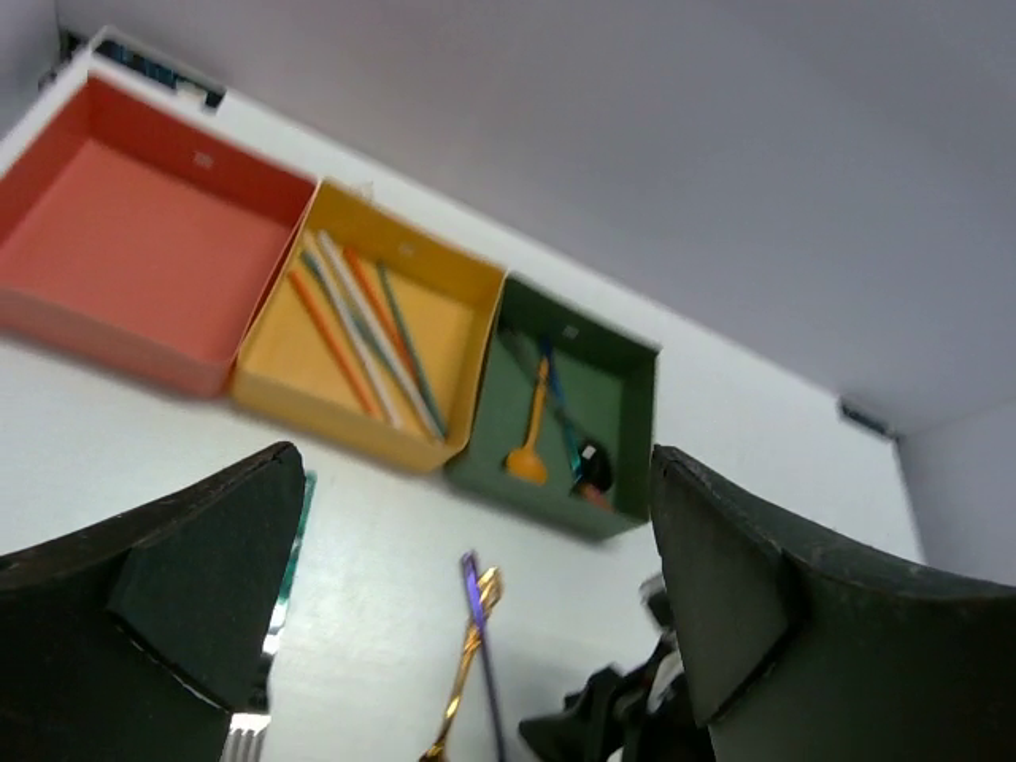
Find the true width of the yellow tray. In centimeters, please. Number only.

19.7

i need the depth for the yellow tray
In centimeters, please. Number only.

62.6

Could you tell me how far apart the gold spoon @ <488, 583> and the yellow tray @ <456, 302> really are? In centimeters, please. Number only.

27.4

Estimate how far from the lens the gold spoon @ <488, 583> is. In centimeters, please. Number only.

50.7

